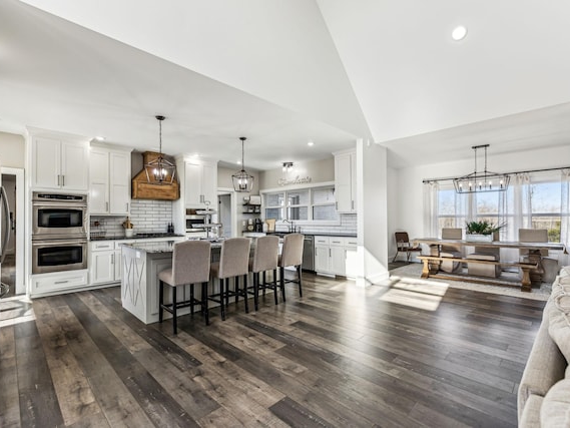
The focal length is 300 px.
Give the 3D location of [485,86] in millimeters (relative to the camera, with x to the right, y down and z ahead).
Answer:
(2668, -1698, 4084)

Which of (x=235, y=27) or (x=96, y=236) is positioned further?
(x=96, y=236)

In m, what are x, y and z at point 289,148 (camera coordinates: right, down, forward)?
(0.07, -1.31, 6.02)

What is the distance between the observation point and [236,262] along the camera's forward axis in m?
3.74

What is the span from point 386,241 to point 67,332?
5277 mm

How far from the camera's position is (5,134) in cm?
470

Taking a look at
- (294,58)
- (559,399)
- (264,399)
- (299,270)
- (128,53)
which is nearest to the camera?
(559,399)

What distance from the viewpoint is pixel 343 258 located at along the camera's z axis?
19.3ft

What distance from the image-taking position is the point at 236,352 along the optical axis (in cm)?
274

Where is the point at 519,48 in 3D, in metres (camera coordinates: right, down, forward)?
(2.74, -1.93, 3.59)

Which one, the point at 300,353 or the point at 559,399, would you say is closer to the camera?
the point at 559,399

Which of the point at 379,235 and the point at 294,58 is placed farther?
the point at 379,235

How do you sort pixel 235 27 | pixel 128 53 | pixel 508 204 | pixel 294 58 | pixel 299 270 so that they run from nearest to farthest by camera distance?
pixel 128 53 < pixel 235 27 < pixel 294 58 < pixel 299 270 < pixel 508 204

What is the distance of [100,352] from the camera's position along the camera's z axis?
2.71 m

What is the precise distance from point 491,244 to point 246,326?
177 inches

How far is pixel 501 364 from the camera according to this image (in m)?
2.57

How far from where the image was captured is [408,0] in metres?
3.63

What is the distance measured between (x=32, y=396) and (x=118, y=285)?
3505 millimetres

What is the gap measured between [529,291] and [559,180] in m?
2.77

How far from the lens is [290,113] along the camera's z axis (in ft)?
13.1

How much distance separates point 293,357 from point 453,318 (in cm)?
221

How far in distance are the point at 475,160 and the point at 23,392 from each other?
27.5ft

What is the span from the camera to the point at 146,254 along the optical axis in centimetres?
344
